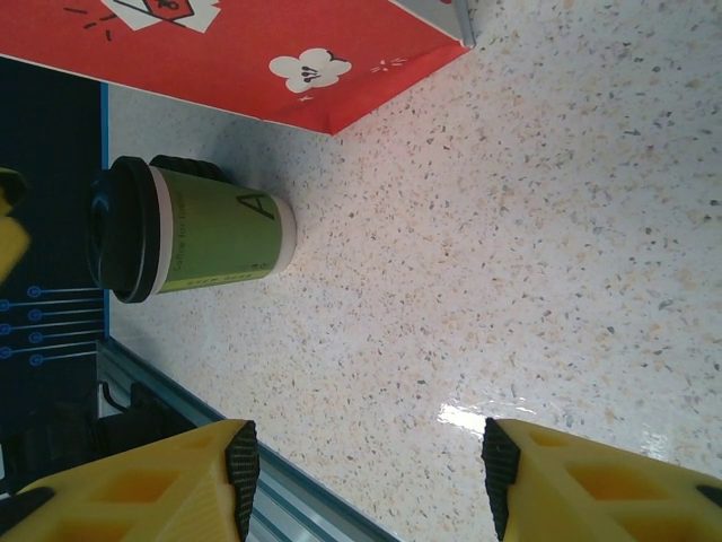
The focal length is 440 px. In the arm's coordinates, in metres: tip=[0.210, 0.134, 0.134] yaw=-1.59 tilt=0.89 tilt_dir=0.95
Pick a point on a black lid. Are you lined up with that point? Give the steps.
Black lid: at (124, 220)
Where the gripper would land if it went straight down: (587, 356)
Offset right in the image ≈ -0.196 m
Offset up in the image ≈ 0.064 m
Image right, in the arm's axes = (cos(yaw), sin(yaw)) = (cos(-1.59), sin(-1.59)) = (-0.019, -1.000)
Image up, in the arm's axes = (-sin(yaw), cos(yaw)) = (1.000, -0.019)
Move = offset right × image right + offset up × image up = -0.196 × (-0.019, -1.000) + 0.064 × (1.000, -0.019) = (0.068, 0.195) m
New position = tip + move = (0.210, 0.134) + (0.068, 0.195) = (0.278, 0.329) m
Distance to move = √(0.068² + 0.195²) = 0.207 m
Lined up (within 0.02 m)? 0.207 ≥ 0.02, so no
